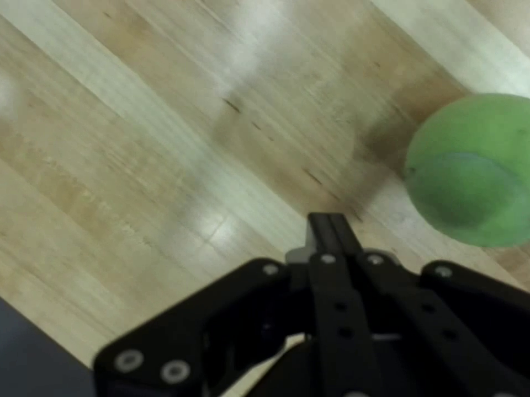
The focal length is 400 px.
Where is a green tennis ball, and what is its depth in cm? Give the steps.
Pixel: (493, 169)
Opposite edges: (493, 94), (493, 246)
Span in pixels = 246 - 94 = 152 px
Physical span: about 5.9 cm
Depth = focal length * physical span / span in pixels = 400 * 5.9 / 152 = 15.5 cm
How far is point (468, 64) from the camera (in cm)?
19.8
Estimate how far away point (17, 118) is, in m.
0.254
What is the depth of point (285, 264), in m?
0.126
